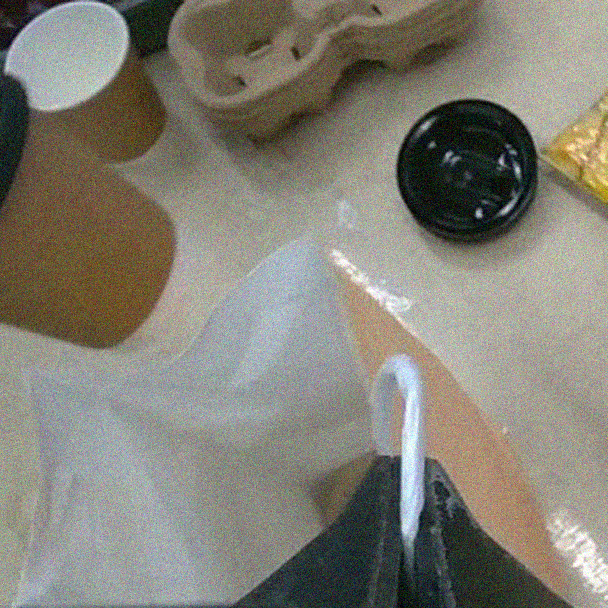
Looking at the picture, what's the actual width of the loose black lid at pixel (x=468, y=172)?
89 mm
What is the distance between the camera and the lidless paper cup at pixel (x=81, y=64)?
539 mm
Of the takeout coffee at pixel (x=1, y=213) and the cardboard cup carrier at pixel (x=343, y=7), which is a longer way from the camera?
The cardboard cup carrier
